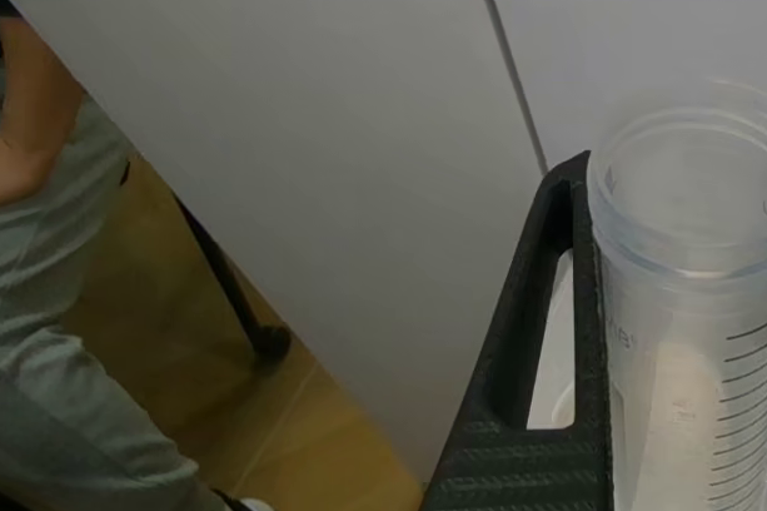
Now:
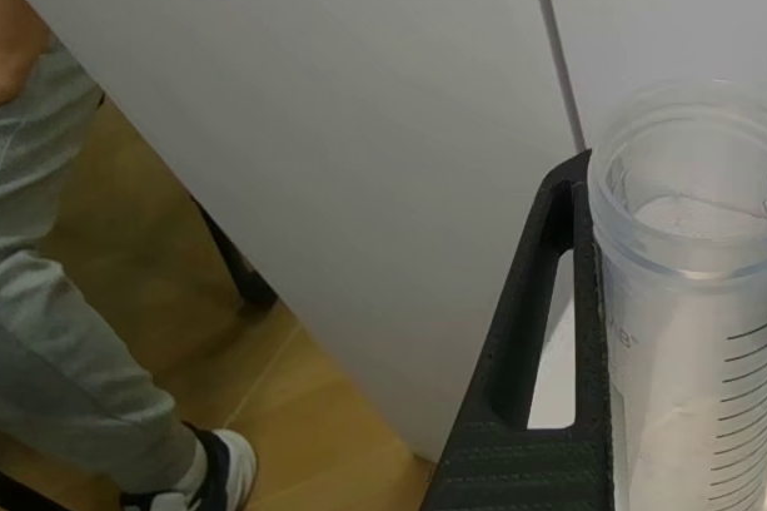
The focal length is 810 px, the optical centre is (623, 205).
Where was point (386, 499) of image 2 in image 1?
out of view
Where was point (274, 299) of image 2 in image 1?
[288, 343]
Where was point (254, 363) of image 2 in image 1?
[276, 409]
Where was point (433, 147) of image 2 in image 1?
[446, 197]
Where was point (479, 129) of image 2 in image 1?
[483, 181]
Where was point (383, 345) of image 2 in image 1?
[401, 376]
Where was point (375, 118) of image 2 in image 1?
[399, 176]
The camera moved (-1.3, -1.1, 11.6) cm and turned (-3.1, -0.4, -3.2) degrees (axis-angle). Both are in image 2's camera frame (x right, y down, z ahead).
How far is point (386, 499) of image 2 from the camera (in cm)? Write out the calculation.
Same point in image 1: out of view, so can't triangulate
Estimated depth ≈ 112.7 cm
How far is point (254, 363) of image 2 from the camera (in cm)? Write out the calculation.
Same point in image 1: (276, 409)
Lens distortion: small
Without the rotation = (276, 409) rotated by (3.1, 0.4, 3.2) degrees = (277, 343)
Shift in x = 277 - 254 = 23 px
Pixels from centre = 277 - 623 = -346 px
Depth = (focal length × move right - pixels from centre × move ahead) / shift = (810 × (-1.3) - (-346) × 11.6) / 23 = (-1053 - (-4013.6)) / 23 = 2960.6 / 23 = 128.7 cm
